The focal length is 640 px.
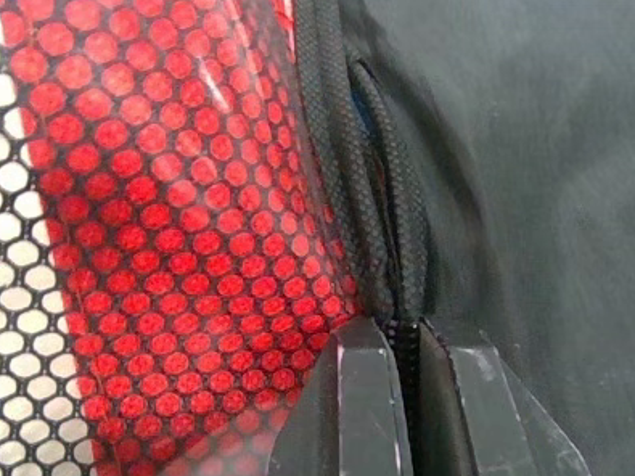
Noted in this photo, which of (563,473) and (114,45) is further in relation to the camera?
(114,45)

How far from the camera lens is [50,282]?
0.307 feet

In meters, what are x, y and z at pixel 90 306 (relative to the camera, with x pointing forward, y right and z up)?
(0.095, -0.034, -0.010)

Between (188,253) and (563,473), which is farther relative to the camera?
(188,253)

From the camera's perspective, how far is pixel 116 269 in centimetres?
9.4

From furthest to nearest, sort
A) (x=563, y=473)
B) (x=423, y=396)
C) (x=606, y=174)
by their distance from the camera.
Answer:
(x=606, y=174)
(x=423, y=396)
(x=563, y=473)

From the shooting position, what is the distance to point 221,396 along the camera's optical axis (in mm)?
100

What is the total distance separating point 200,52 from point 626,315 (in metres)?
0.084

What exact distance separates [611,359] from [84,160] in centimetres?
9.0

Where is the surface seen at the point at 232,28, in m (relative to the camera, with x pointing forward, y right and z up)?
(0.093, -0.012, 0.030)

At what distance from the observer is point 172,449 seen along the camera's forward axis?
99 millimetres

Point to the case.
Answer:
(603, 139)

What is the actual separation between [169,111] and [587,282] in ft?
0.250

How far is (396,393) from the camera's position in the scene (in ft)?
0.240

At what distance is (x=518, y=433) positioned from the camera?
0.221 ft

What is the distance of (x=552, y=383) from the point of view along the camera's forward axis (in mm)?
104

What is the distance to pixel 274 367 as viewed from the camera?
0.332 feet
